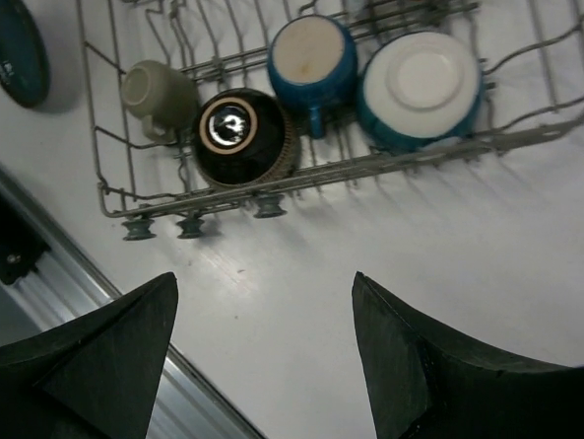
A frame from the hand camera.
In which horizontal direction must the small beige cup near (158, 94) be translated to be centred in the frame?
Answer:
Right.
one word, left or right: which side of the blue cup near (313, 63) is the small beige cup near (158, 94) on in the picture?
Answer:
Left.
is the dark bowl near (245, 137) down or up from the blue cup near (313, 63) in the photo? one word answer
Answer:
Down.
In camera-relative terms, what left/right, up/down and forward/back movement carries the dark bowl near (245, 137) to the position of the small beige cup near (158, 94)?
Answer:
Left: 3.5 inches, up: 2.0 inches and forward: 1.3 inches.
